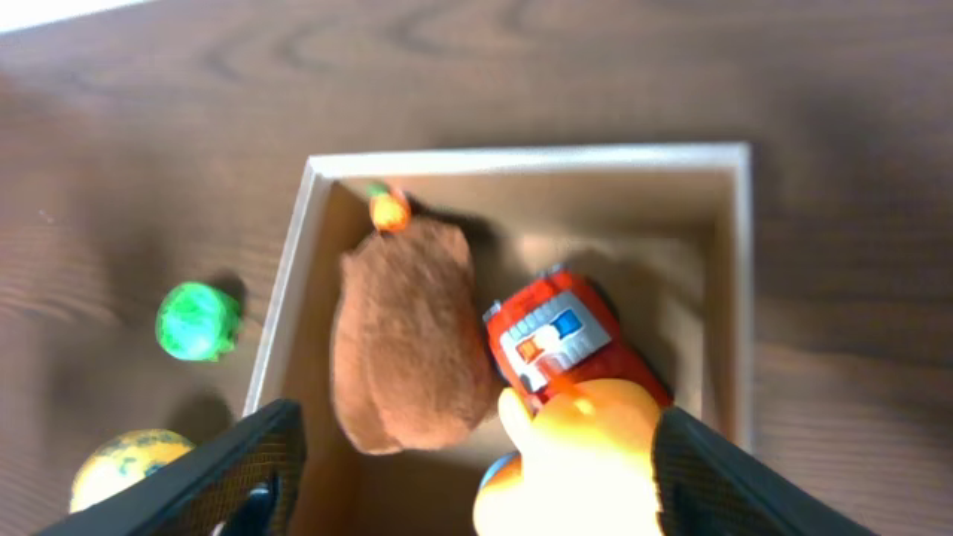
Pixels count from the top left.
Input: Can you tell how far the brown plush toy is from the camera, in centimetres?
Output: Measured from the camera, the brown plush toy is 19.8 cm away.
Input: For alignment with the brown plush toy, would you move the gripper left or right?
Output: The lateral correction needed for the brown plush toy is to the left.
